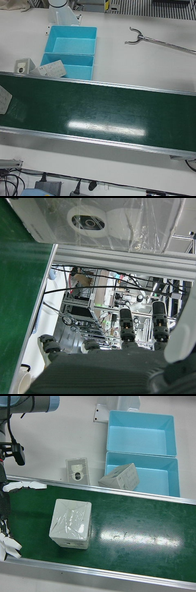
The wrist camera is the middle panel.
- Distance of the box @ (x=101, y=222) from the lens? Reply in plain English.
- Estimated at 0.174 meters.
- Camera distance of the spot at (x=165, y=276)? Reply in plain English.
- I'd say 0.449 meters.
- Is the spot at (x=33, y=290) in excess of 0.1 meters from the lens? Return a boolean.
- true
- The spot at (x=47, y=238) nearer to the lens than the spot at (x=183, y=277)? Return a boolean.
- true
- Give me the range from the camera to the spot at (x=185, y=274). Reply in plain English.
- The spot at (x=185, y=274) sits about 0.433 meters away.
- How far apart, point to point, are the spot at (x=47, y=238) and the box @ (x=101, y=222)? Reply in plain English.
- I'd say 0.081 meters.
